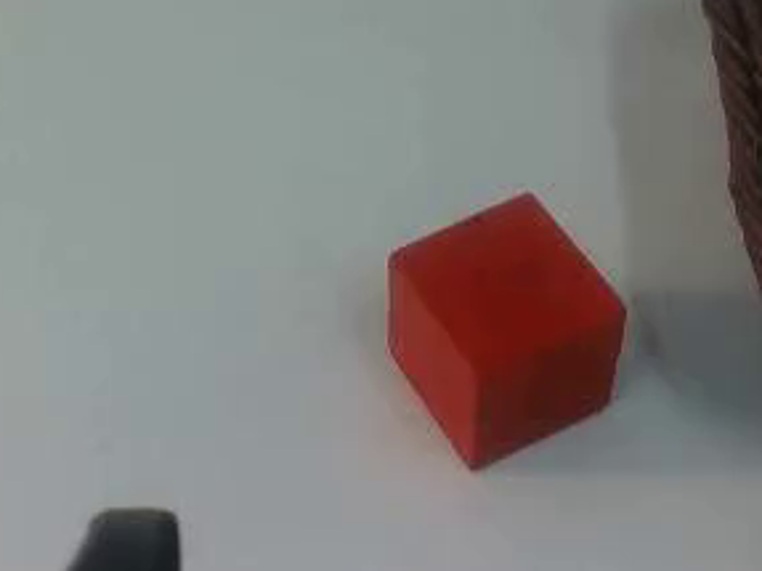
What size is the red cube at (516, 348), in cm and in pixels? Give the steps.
Real size ≈ 6.6 cm
Edge pixels: (454, 224), (557, 429)
Size in pixels = √((557 - 454)² + (429 - 224)²) = 229 px
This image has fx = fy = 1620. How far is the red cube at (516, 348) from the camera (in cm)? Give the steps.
Depth = focal length × real size / size in pixels = 1620 × 6.6 / 229 = 46.7 cm
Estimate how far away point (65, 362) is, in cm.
50.5
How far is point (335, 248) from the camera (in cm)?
53.0
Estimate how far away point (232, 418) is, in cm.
48.8
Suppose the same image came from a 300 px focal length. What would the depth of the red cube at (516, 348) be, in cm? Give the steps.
Depth = focal length × real size / size in pixels = 300 × 6.6 / 229 = 8.6 cm
